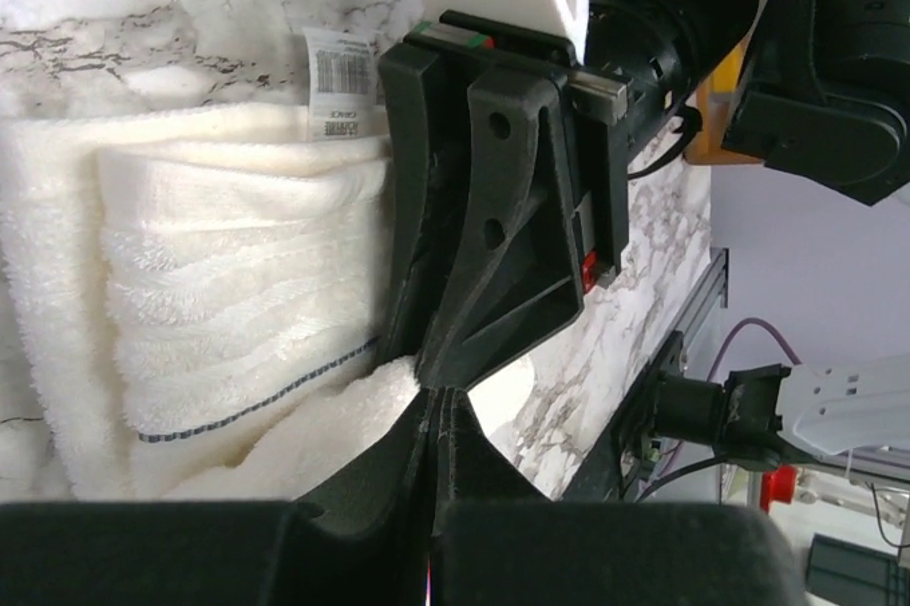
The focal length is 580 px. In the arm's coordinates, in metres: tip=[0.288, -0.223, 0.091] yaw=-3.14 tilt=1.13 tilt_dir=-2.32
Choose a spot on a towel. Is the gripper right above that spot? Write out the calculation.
Towel: at (194, 226)
Going straight down, the gripper lands at: (292, 371)
Gap right in the image ≈ -0.036 m
Gap up in the image ≈ 0.044 m
Image right, in the arm's axes = (cos(yaw), sin(yaw)) = (cos(-3.14), sin(-3.14)) = (-1.000, -0.002)
Image up, in the arm's axes = (-sin(yaw), cos(yaw)) = (0.002, -1.000)
Move = gap right * image right + gap up * image up = -0.036 * (-1.000, -0.002) + 0.044 * (0.002, -1.000) = (0.036, -0.044) m
Goal = tip + move = (0.288, -0.223) + (0.036, -0.044) = (0.324, -0.267) m
Length of the move = sqrt(0.036^2 + (-0.044)^2) = 0.057 m
Lined up (within 0.02 m)? 0.057 >= 0.02, so no
